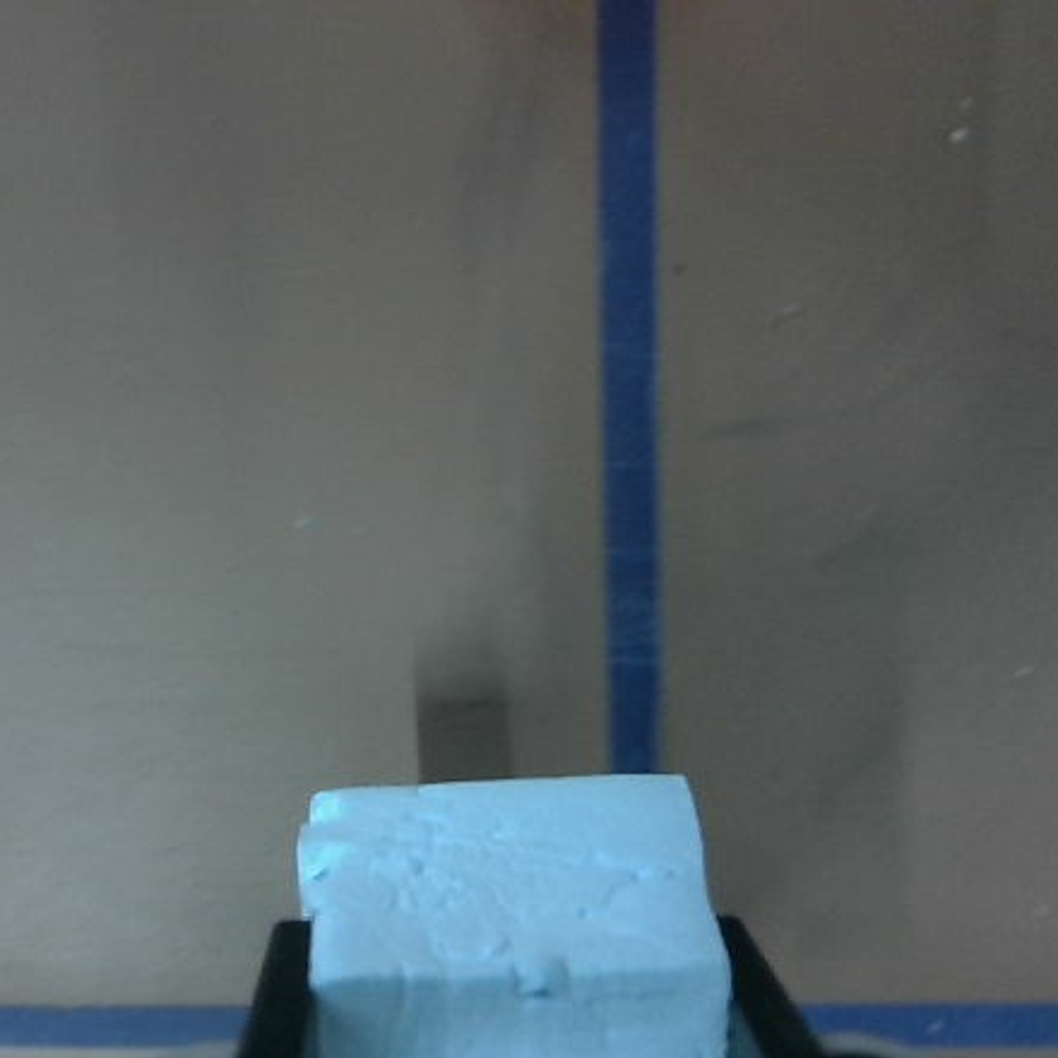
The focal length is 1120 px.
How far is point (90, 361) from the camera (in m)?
0.203
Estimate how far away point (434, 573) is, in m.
0.207
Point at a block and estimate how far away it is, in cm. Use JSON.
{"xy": [522, 963], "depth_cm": 14.2}
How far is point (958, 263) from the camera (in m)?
0.191
